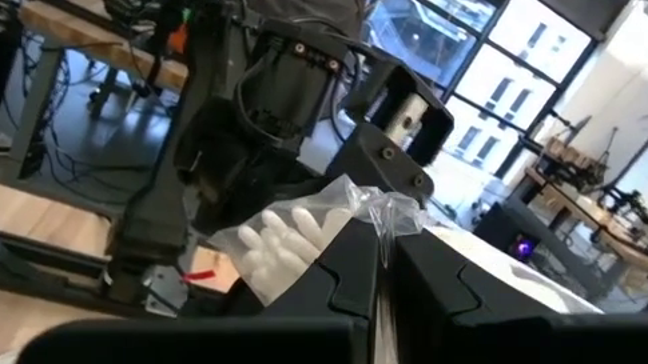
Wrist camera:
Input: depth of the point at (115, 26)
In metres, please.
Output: 1.45 m.
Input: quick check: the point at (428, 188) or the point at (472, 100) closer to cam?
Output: The point at (428, 188).
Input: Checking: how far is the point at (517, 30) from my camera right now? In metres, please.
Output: 4.36 m.
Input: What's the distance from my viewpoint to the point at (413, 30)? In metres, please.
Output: 4.35 m.
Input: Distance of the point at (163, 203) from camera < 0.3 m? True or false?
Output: False.
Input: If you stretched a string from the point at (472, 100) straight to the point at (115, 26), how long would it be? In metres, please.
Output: 3.95 m.
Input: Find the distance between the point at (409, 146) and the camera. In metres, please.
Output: 0.23 m.
